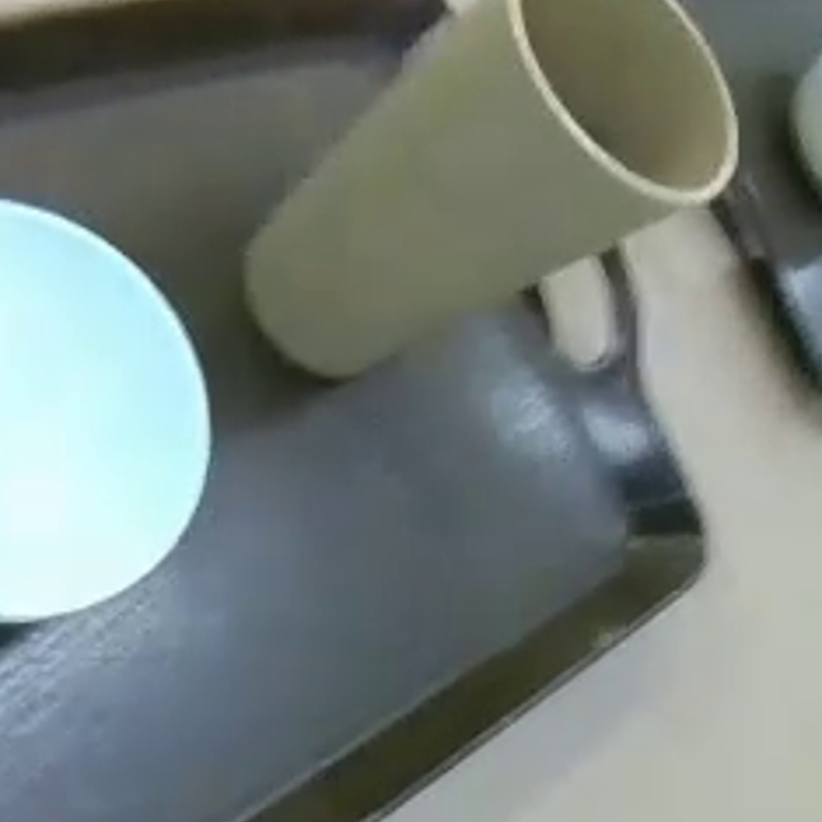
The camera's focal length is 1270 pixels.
breadth of the tan cup: 0.077 meters
the tan cup depth from viewpoint: 0.308 meters
